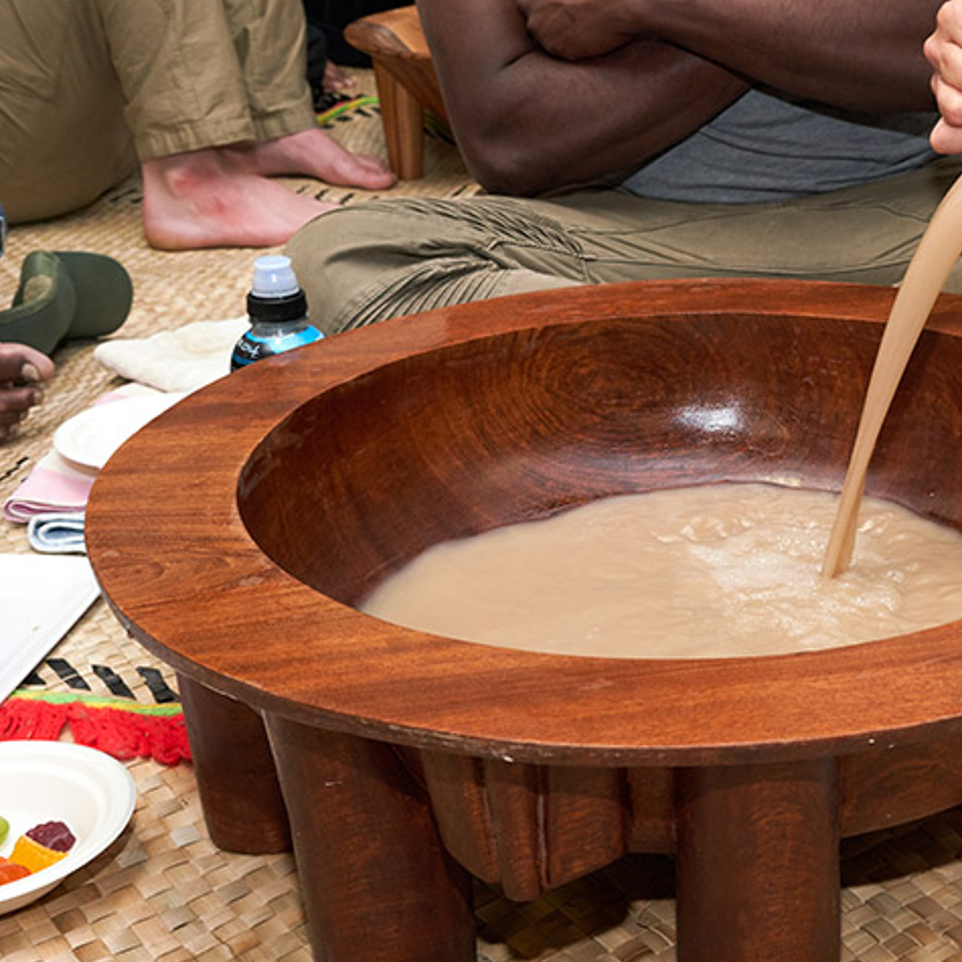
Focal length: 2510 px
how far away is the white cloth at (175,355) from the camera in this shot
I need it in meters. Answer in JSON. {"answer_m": 2.10}
